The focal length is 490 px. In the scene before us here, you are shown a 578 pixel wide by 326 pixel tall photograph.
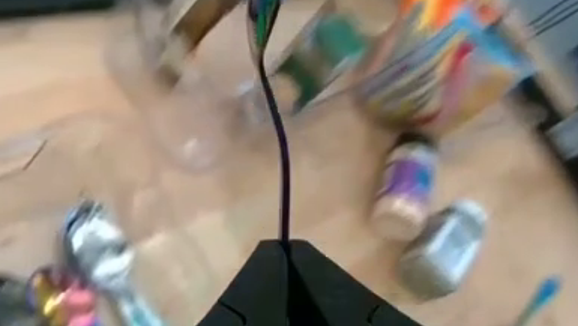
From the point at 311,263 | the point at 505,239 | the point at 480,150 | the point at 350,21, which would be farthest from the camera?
the point at 480,150

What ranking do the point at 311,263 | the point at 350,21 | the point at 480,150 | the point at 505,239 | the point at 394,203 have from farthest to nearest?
the point at 480,150 > the point at 505,239 > the point at 394,203 > the point at 350,21 > the point at 311,263

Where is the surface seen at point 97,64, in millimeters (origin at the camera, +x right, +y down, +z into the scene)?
(-163, -83, 399)

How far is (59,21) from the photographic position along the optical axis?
0.396 m

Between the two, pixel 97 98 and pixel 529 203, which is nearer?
pixel 97 98

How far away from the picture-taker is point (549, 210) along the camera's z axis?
0.669 meters

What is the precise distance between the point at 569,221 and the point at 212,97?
518 millimetres

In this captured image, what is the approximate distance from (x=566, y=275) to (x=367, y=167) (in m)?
0.304

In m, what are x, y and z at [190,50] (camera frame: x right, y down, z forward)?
(-0.079, -0.088, 0.378)

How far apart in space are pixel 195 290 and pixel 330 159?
0.664 ft

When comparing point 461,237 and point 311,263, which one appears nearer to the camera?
point 311,263

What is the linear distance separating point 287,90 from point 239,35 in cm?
12.6

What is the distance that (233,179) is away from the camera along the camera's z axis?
16.63 inches

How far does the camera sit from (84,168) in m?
0.353

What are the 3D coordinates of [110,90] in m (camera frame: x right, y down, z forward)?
(-0.150, -0.061, 0.395)

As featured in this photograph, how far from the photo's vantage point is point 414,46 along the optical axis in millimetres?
551

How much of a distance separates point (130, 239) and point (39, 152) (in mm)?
92

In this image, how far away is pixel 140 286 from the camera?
0.338 meters

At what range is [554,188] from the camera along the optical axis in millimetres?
701

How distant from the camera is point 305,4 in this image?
23.08 inches

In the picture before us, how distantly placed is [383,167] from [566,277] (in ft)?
0.934

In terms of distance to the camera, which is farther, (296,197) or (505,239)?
(505,239)

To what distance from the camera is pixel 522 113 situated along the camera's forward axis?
0.746 meters
